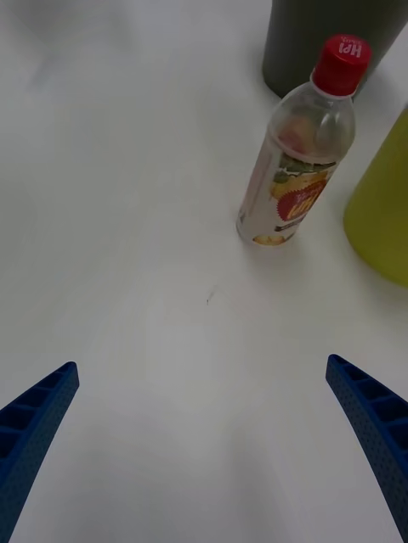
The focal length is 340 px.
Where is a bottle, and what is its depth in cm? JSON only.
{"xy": [293, 161], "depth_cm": 26.1}
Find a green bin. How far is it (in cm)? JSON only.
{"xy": [382, 221], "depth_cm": 33.9}
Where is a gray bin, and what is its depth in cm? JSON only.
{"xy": [297, 42], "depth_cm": 42.1}
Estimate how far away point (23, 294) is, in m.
0.311
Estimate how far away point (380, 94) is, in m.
0.526
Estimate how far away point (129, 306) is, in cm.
32.4
